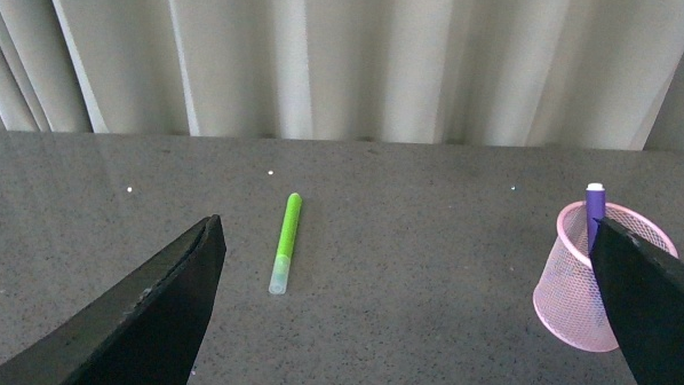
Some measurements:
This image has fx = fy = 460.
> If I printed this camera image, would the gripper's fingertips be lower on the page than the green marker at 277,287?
No.
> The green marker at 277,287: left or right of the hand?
Left.
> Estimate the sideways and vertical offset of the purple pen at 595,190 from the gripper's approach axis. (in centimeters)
The gripper should go 19.1 centimeters to the right and 16.3 centimeters down.
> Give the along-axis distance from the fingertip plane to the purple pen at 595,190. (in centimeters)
I'd say 23.7 centimeters.
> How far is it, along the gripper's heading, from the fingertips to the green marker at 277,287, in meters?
Still 0.224 meters.
